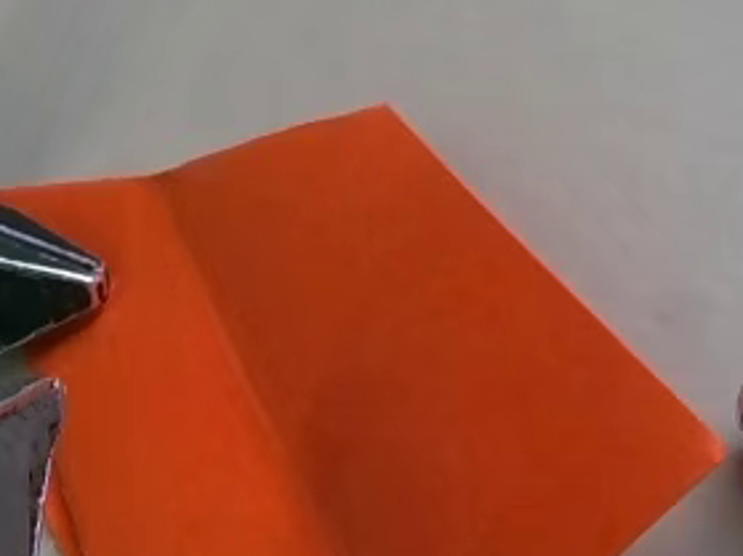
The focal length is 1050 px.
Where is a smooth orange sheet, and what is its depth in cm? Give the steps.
Position in the image: (355, 450)
Opposite edges: (58, 543), (679, 403)
Size in pixels = sqrt((679 - 58)^2 + (543 - 403)^2) = 637 px
True size ≈ 7.8 cm
Depth = focal length * true size / size in pixels = 1050 * 7.8 / 637 = 12.9 cm
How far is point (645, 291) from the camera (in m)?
0.118
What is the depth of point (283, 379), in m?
0.133
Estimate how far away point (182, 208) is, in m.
0.157
